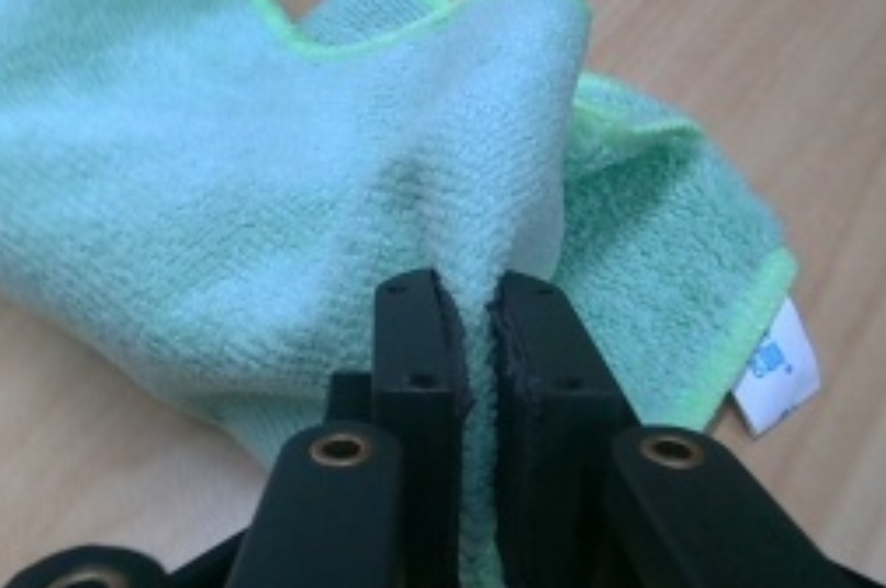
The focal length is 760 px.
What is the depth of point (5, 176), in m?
0.144
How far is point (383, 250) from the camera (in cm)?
13.0
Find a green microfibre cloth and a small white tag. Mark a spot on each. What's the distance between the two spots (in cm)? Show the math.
Green microfibre cloth: pixel (197, 162), depth ≈ 15.8 cm
Small white tag: pixel (782, 372), depth ≈ 16.3 cm
Offset across the image ≈ 13.2 cm
Depth offset = 16.3 − 15.8 = 0.5 cm
Total distance = √(offset across the image² + depth offset²) = √(13.2² + 0.5²) = 13.2 cm
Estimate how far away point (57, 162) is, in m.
0.149
